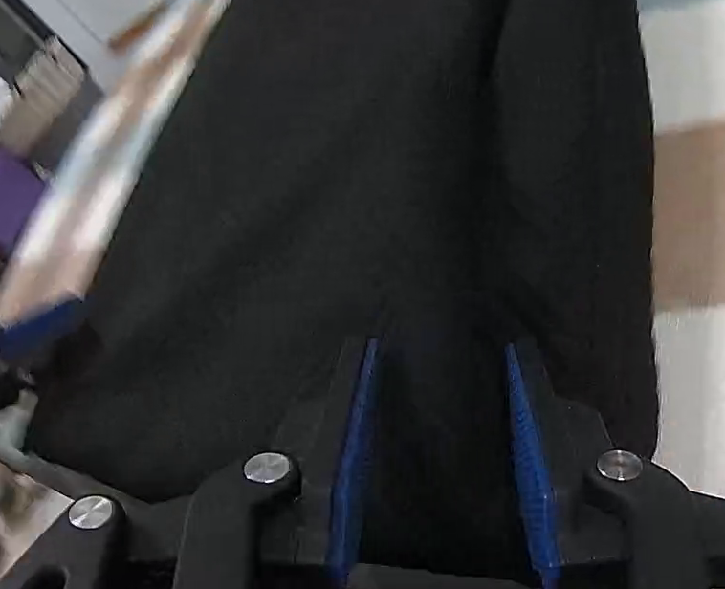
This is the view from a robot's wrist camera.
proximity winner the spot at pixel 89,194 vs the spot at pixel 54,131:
spot at pixel 89,194
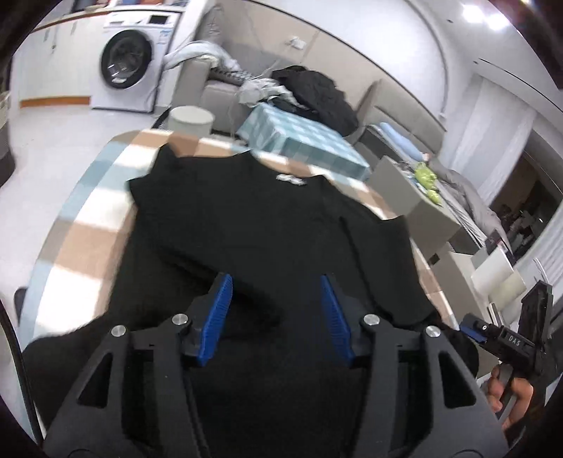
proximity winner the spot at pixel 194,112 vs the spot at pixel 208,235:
spot at pixel 208,235
